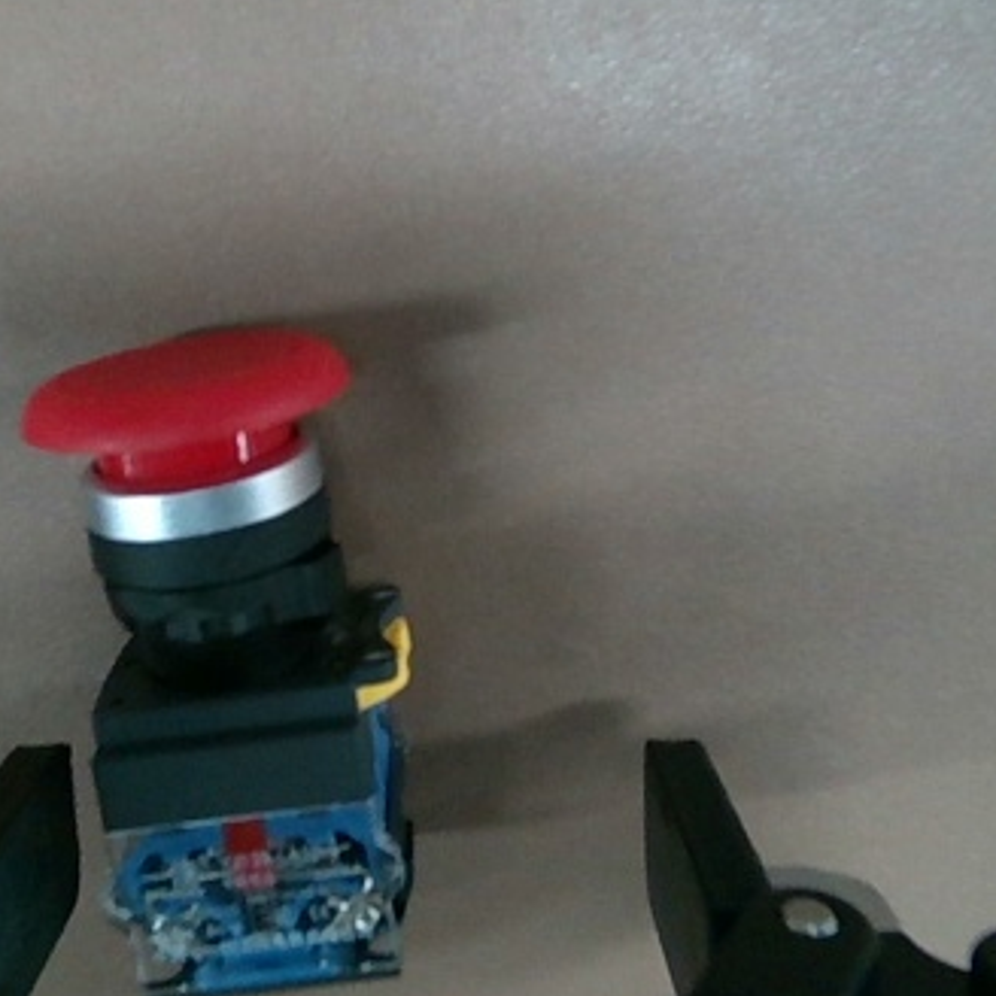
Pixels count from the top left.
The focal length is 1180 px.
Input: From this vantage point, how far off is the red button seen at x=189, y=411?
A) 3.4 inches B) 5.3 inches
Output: B
